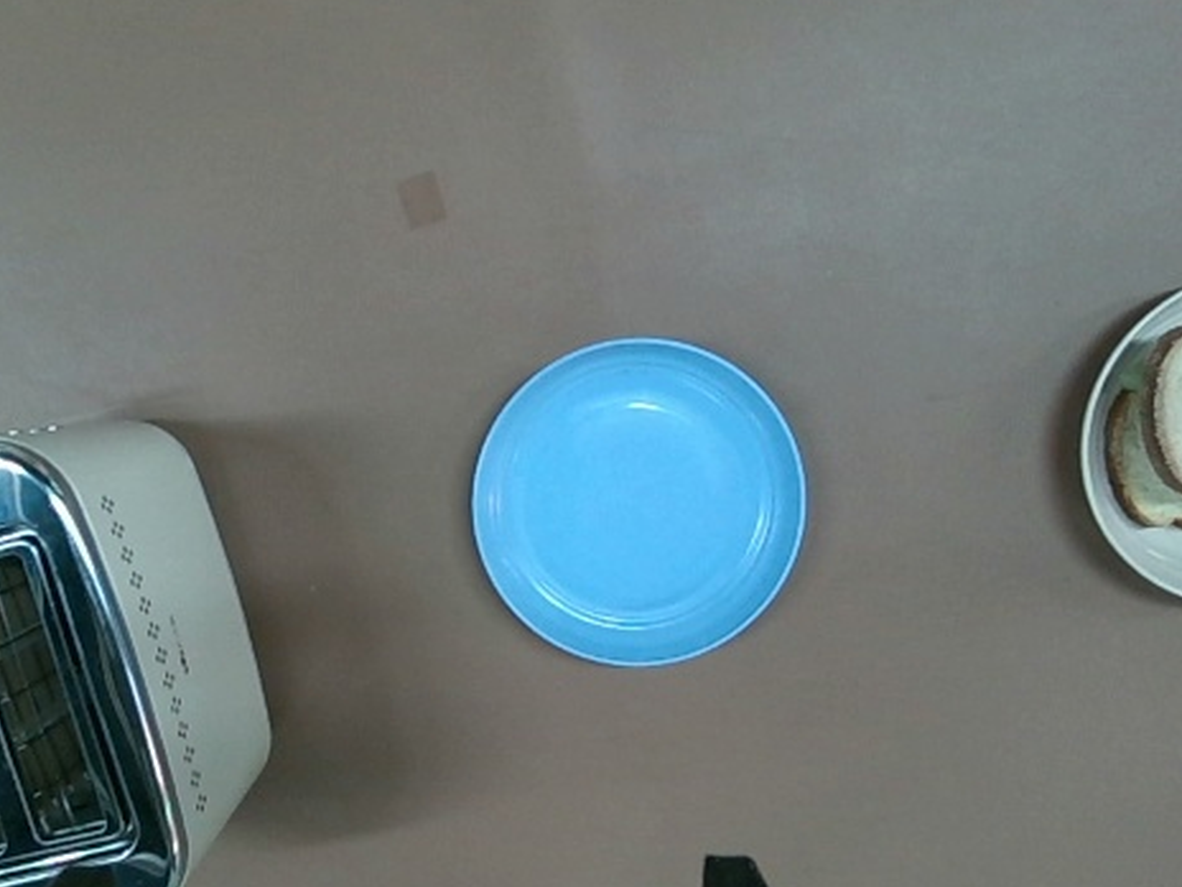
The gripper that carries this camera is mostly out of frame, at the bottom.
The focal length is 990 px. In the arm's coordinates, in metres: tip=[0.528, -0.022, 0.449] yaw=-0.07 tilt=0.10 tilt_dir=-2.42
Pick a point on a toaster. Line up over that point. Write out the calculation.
Toaster: at (16, 602)
Where the gripper would land: (512, 492)
Gap right in the image: about -0.232 m
Gap up in the image: about -0.029 m
Image right, in the arm's axes = (cos(yaw), sin(yaw)) = (cos(-0.07), sin(-0.07)) = (0.998, -0.070)
Image up, in the arm's axes = (-sin(yaw), cos(yaw)) = (0.070, 0.998)
Move = gap right * image right + gap up * image up = -0.232 * (0.998, -0.070) + (-0.029) * (0.070, 0.998) = (-0.234, -0.013) m
Goal = tip + move = (0.528, -0.022) + (-0.234, -0.013) = (0.294, -0.035) m
Length of the move = sqrt((-0.234)^2 + (-0.013)^2) = 0.234 m
Lined up already (within 0.02 m)? 0.234 >= 0.02, so no
